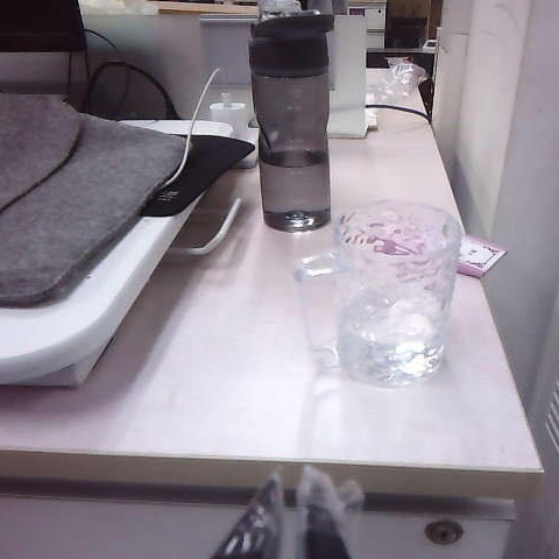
Is my end effector aligned on the smoky-grey bottle inside 30 mm? Nope.
Which direction, left or right, aligns the end effector with the plastic mug? Right.
The white tray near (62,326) sits on which side of the fingers, left or right? Left.
sideways offset the small round lock vs gripper Right: 74 mm.
How far off is the small pink card from the hand's fingertips? 407 mm.
I'd like to know the vertical offset, gripper frame, from my fingers' line to the small round lock. Down: 228 mm.
